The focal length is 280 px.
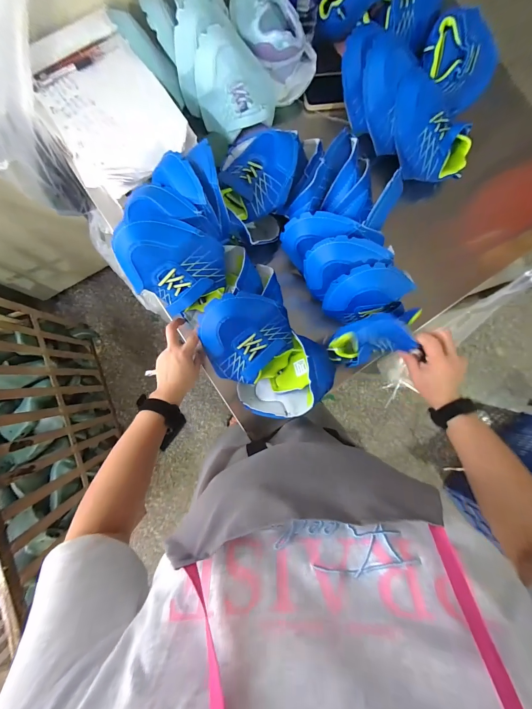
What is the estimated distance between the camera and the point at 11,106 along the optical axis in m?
0.45

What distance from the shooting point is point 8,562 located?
0.55m

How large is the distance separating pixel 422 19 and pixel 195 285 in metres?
0.77

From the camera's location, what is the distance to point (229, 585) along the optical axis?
0.18 meters

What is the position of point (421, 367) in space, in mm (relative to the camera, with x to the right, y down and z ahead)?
(240, 20, 436)

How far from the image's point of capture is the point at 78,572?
25.1 cm

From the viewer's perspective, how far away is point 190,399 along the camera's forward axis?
1.30 m

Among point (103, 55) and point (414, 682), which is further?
point (103, 55)

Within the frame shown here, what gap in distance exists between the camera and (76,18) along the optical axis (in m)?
0.48

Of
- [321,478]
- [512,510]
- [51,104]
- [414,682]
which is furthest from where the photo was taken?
[51,104]

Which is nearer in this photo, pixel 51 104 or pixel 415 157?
pixel 51 104

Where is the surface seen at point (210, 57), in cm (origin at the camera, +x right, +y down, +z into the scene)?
(-10.1, -53.5, 50.8)

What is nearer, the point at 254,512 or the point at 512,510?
the point at 254,512

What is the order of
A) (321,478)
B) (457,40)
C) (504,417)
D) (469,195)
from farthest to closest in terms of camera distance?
(504,417) > (469,195) > (457,40) > (321,478)

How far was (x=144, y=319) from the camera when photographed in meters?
1.37

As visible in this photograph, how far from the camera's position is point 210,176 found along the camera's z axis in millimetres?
441

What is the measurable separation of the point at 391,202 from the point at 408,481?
44.3 cm

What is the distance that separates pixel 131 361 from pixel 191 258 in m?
1.08

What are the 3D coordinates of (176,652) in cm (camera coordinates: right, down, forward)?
(-5.2, 17.4, 16.4)

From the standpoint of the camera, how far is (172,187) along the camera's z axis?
443 millimetres

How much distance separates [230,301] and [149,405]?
0.21 metres

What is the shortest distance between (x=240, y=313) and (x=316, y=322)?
254mm

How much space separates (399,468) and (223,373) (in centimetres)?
122.9
